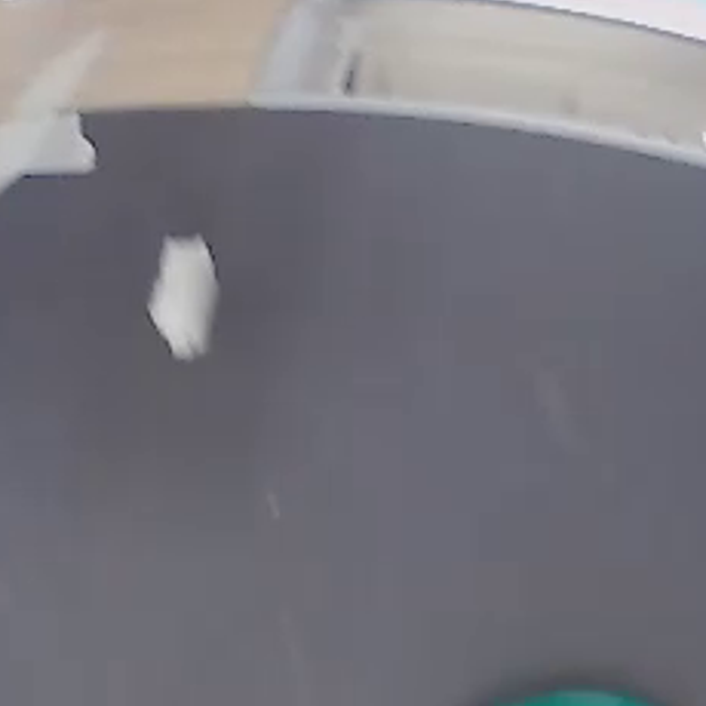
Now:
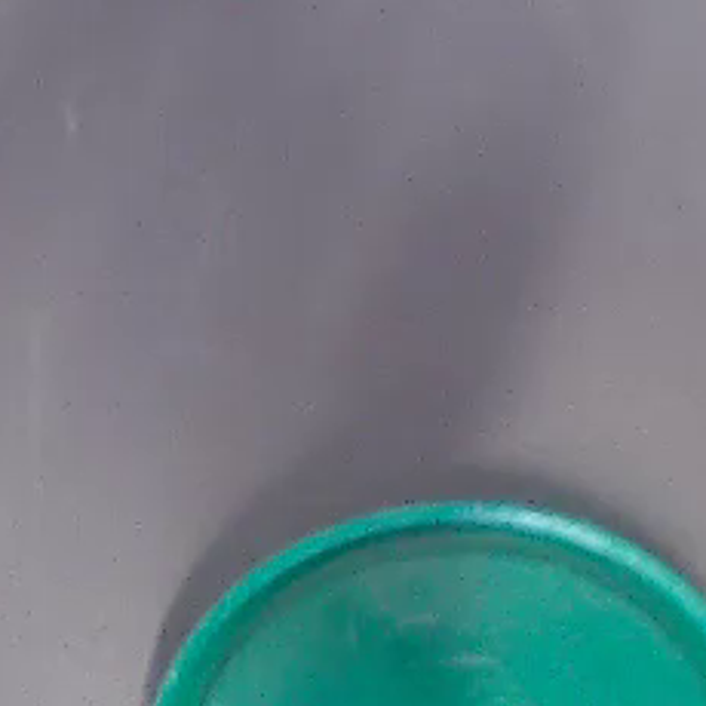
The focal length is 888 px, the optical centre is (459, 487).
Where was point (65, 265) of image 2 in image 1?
[299, 610]
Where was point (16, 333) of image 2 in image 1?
[276, 650]
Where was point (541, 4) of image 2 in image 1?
[533, 413]
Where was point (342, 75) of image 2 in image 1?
[433, 483]
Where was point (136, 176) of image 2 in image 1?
[329, 555]
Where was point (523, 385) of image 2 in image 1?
[562, 642]
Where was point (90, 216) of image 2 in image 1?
[307, 580]
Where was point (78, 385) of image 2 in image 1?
[326, 676]
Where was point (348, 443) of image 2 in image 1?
[482, 686]
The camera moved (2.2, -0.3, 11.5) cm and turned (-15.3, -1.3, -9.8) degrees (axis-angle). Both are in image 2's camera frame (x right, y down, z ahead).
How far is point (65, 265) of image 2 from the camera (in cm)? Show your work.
Match in image 1: (299, 610)
Lens distortion: too large to triangulate
Estimated depth ≈ 11.2 cm
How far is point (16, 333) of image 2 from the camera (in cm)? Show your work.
Match in image 1: (276, 650)
Lens distortion: too large to triangulate
Estimated depth ≈ 11.1 cm
